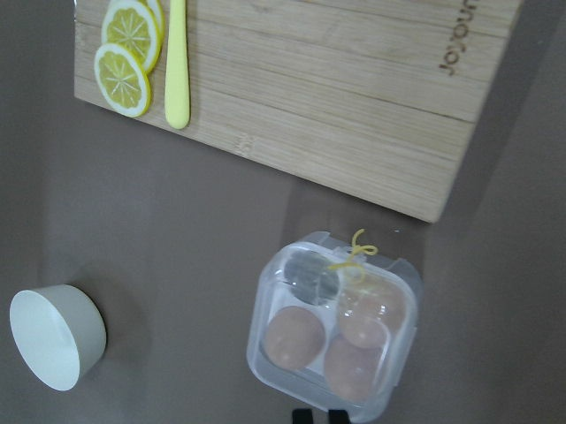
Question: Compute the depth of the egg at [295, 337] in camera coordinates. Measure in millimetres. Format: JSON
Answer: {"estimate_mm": 283}

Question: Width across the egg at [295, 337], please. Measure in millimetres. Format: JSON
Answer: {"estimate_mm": 43}

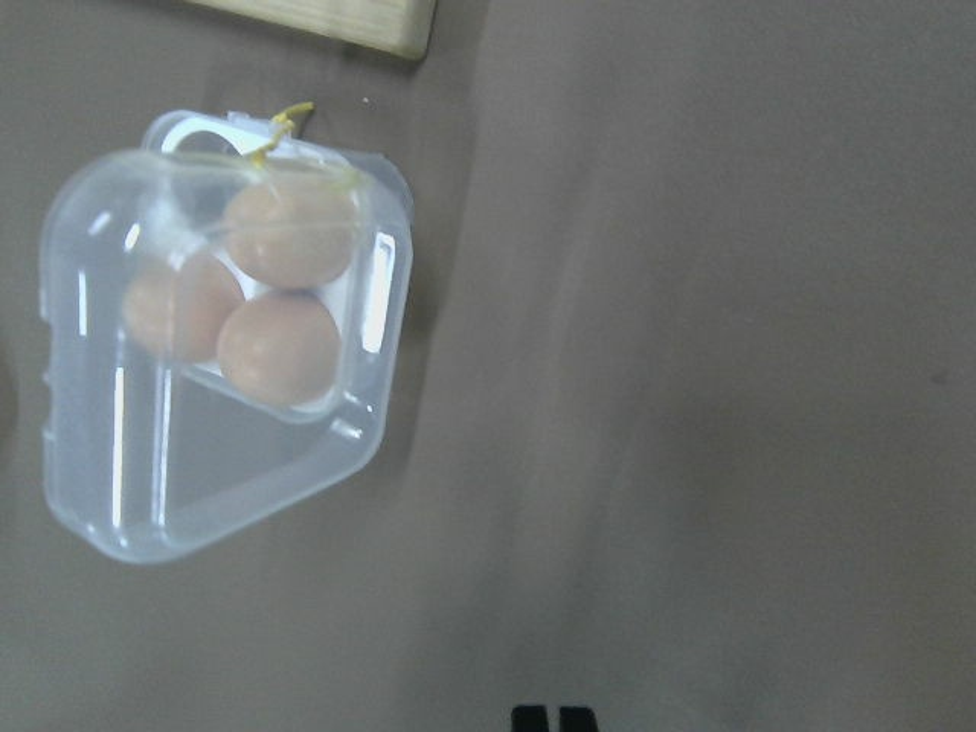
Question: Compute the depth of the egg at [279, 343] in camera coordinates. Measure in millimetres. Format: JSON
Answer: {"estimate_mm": 240}

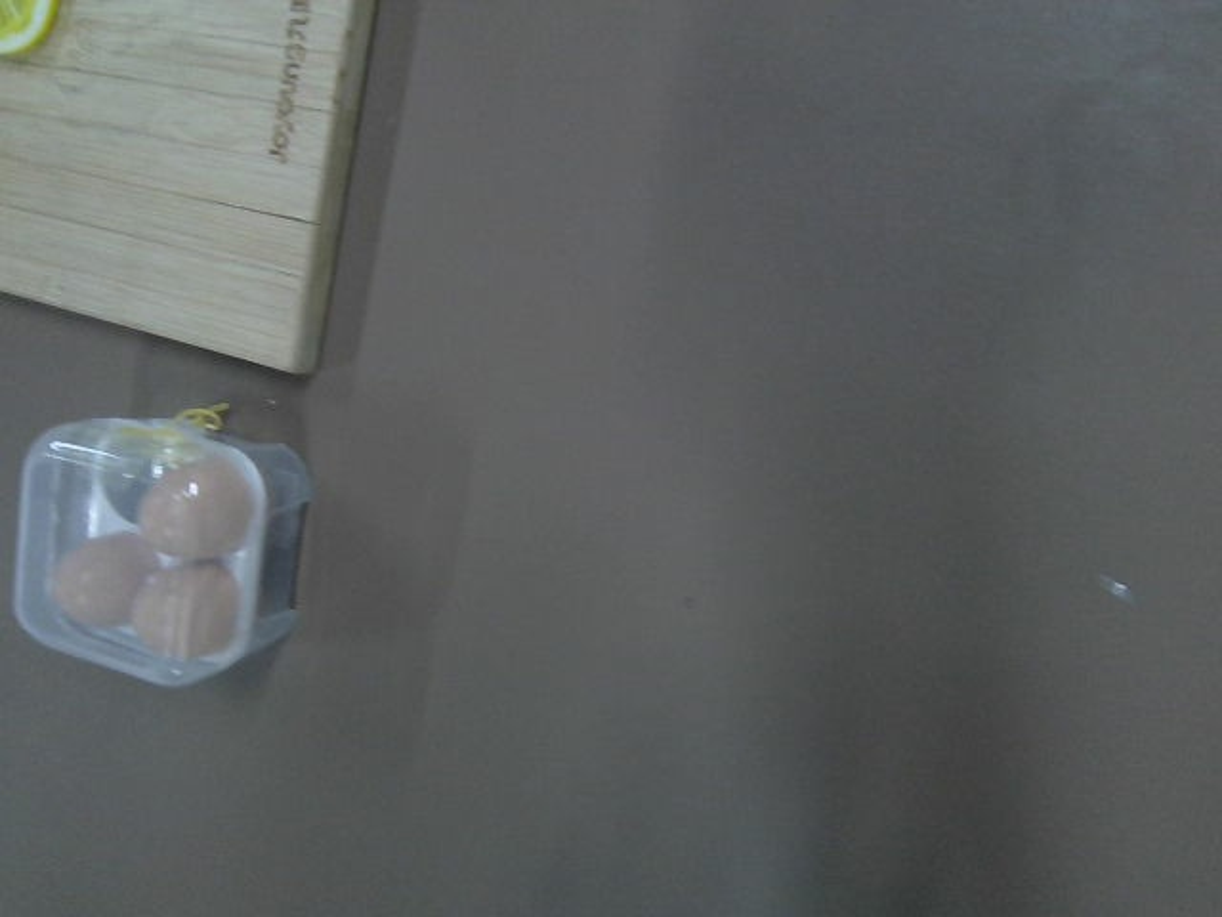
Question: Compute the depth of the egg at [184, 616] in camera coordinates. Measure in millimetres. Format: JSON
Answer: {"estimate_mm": 361}

